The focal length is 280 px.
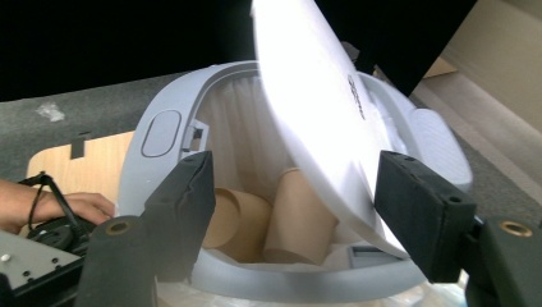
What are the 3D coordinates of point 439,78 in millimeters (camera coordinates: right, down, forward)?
(1131, -505, 1841)

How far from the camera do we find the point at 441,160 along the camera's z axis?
172 mm

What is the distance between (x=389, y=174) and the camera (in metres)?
0.093

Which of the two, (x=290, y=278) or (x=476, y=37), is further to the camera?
(x=476, y=37)

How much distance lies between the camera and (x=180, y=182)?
0.082m

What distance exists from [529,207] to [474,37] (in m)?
0.866

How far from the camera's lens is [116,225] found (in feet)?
0.218

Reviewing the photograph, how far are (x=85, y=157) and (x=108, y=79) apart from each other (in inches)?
49.34

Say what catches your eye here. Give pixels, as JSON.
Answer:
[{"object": "bin lid", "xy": [320, 109]}]

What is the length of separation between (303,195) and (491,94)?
1643mm

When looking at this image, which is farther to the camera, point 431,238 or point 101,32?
point 101,32

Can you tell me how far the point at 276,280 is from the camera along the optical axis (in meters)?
0.131

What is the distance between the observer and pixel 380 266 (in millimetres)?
136

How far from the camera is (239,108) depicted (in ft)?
0.845

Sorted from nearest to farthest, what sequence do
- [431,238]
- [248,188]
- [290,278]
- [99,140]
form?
1. [431,238]
2. [290,278]
3. [248,188]
4. [99,140]

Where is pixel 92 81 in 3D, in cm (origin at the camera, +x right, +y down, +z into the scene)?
(-95.2, -39.2, 148.0)

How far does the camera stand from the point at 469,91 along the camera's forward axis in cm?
177.3

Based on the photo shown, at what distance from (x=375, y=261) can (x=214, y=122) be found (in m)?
0.173
